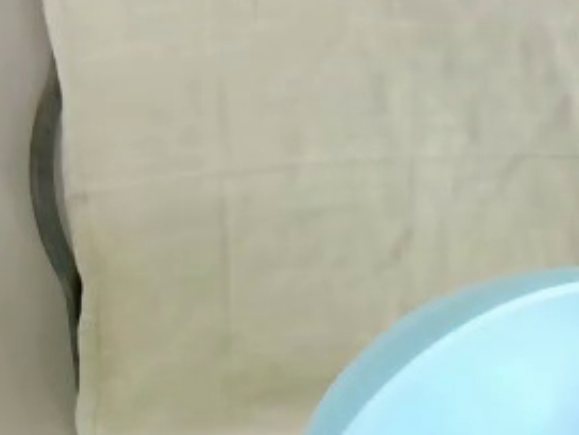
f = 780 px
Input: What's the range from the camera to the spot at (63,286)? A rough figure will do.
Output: 40 centimetres
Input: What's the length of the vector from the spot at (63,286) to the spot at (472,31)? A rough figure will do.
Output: 26 centimetres
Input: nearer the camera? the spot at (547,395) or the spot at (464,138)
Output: The spot at (547,395)
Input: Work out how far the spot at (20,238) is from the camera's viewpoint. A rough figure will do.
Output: 42 centimetres
